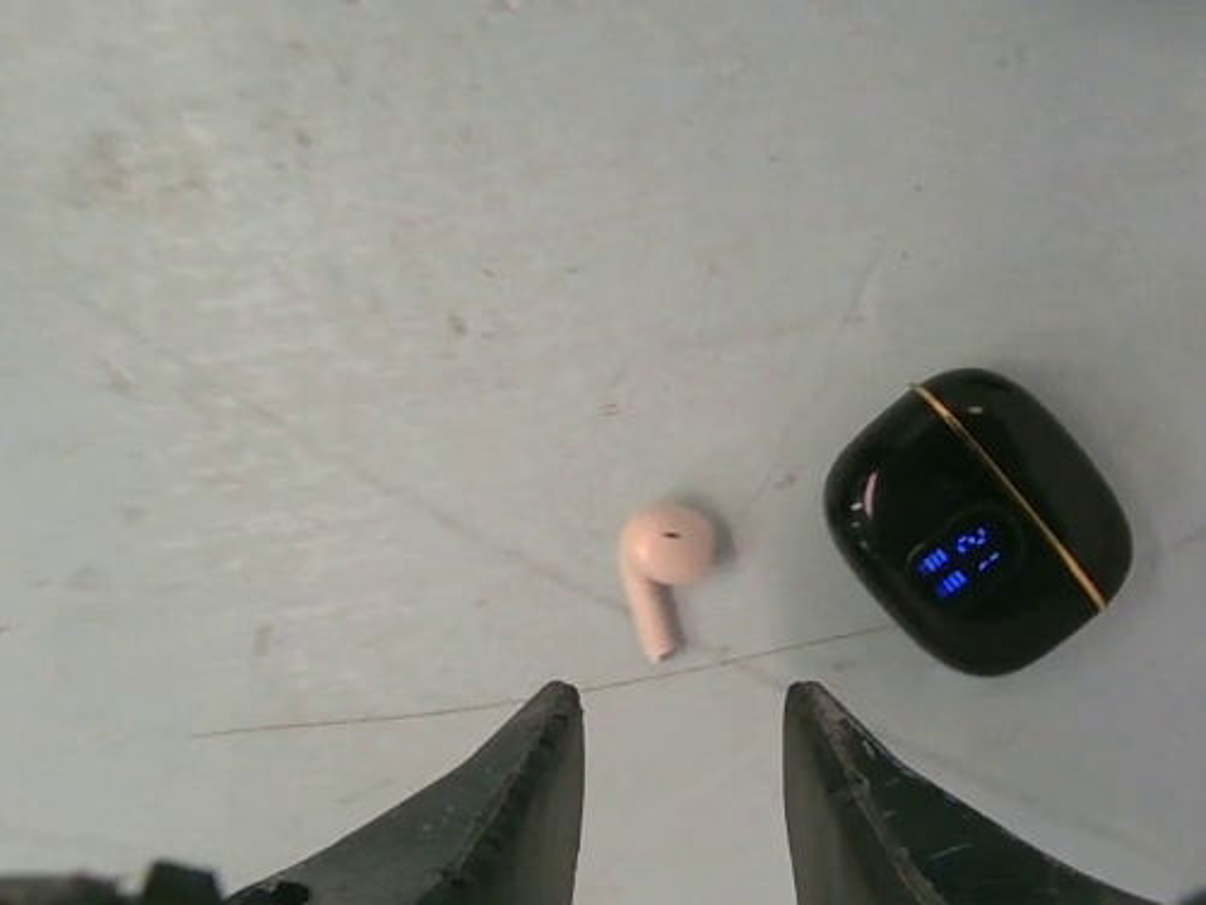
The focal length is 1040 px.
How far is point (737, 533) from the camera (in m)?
0.20
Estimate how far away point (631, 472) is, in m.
0.20
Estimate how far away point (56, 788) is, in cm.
22.0
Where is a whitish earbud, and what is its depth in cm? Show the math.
Pixel: (670, 535)
Endpoints: (666, 506), (666, 655)
Span in the image = 655 − 506 = 149 px
Real span ≈ 3.0 cm
Distance from the camera = focal length × real span ÷ span in the image = 1040 × 3.0 ÷ 149 = 20.9 cm
